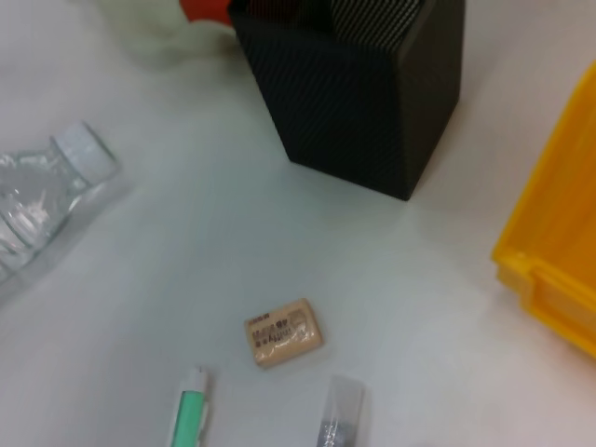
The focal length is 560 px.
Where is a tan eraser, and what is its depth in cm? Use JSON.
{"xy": [284, 332], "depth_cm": 25.7}
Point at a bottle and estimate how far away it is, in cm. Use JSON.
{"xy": [44, 182], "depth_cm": 33.9}
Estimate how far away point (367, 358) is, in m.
0.255
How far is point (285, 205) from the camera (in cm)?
30.0
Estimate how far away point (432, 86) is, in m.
0.243
